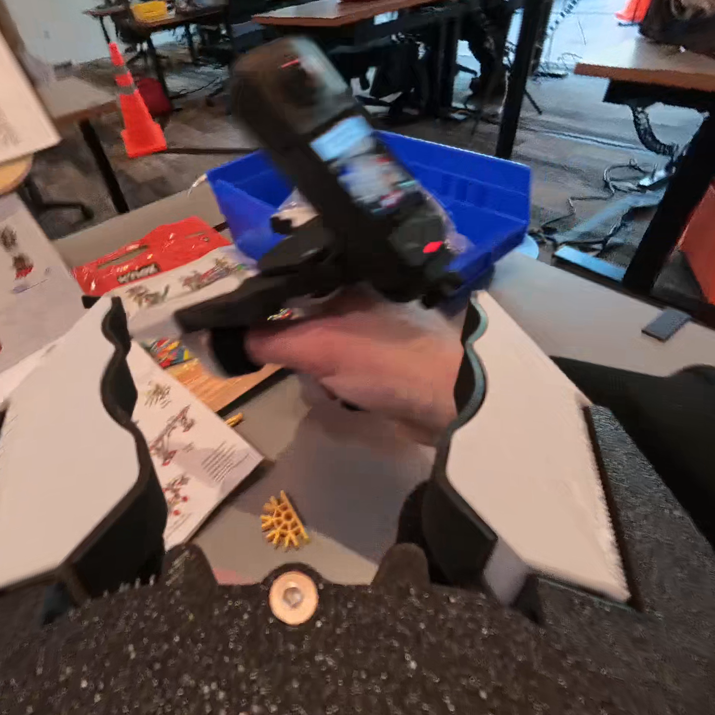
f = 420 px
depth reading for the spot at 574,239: 1.776 m
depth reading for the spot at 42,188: 2.506 m
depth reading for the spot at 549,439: 0.084 m
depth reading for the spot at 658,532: 0.071 m
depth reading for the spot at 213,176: 0.460 m
